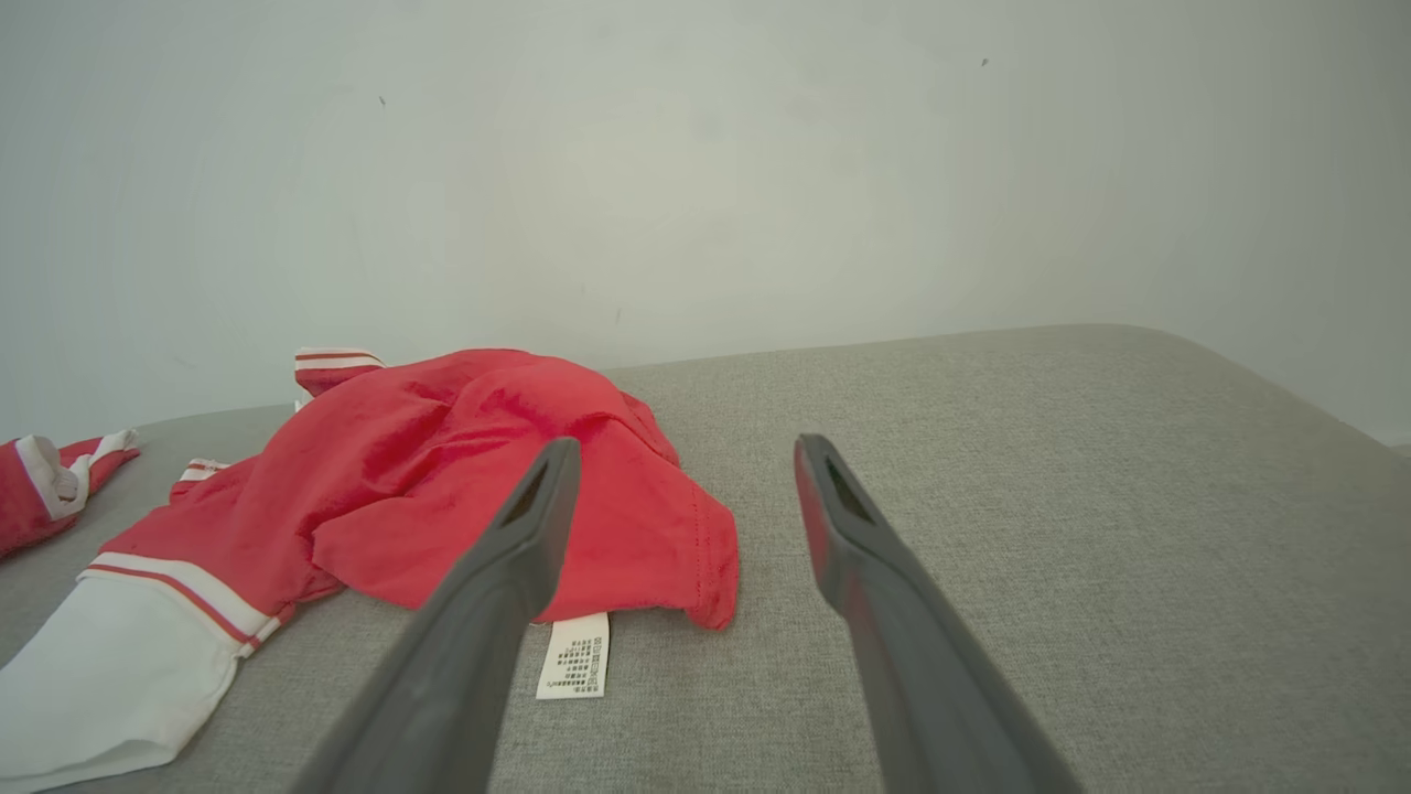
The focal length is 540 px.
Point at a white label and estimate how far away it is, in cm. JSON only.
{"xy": [575, 663], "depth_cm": 20.9}
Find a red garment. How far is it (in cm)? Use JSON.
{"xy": [359, 505], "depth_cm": 28.4}
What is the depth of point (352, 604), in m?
0.249
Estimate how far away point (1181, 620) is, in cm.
19.6
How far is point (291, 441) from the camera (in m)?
0.310
